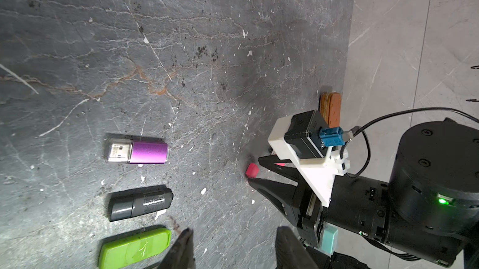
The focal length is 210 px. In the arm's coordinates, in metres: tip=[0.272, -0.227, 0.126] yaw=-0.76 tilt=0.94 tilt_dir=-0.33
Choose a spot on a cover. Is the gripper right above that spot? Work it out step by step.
Cover: at (251, 170)
Where the gripper would land: (125, 181)
Error right in the image ≈ 0.165 m
Error up in the image ≈ -0.033 m (measured parallel to the ground, though from here the point appears above the landing spot)
Image right, in the arm's axes = (cos(yaw), sin(yaw)) = (cos(-0.76), sin(-0.76)) = (0.725, -0.689)
Image up, in the arm's axes = (-sin(yaw), cos(yaw)) = (0.689, 0.725)
Move = error right × image right + error up × image up = 0.165 × (0.725, -0.689) + (-0.033) × (0.689, 0.725) = (0.097, -0.138) m
Target = tip + move = (0.272, -0.227) + (0.097, -0.138) = (0.369, -0.365) m
Length of the move = √(0.097² + (-0.138)²) = 0.169 m
Lined up (within 0.02 m)? 0.169 ≥ 0.02, so no
